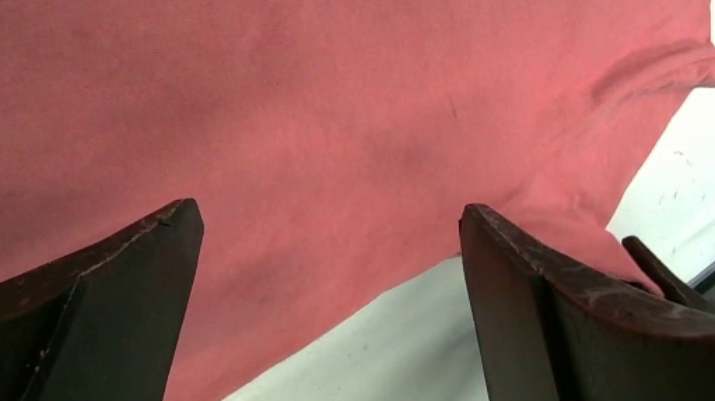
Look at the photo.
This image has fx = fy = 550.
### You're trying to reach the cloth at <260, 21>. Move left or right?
From what I can see, left.

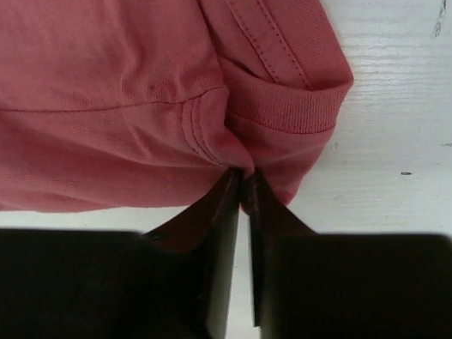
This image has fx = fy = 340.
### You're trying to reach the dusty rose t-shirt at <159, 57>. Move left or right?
From what I can see, left.

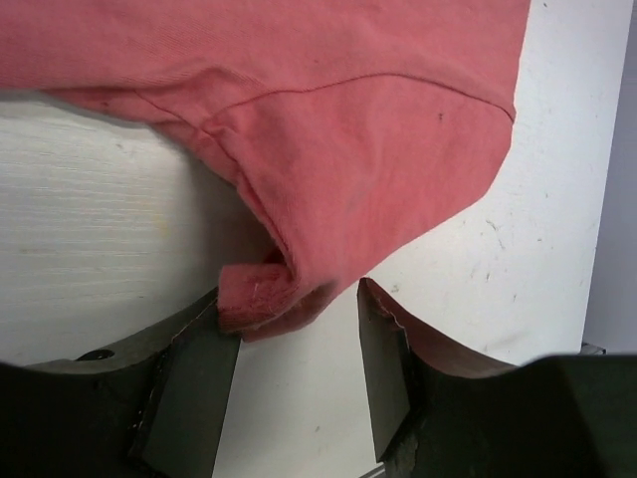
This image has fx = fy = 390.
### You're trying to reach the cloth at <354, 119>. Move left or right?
From what I can see, right.

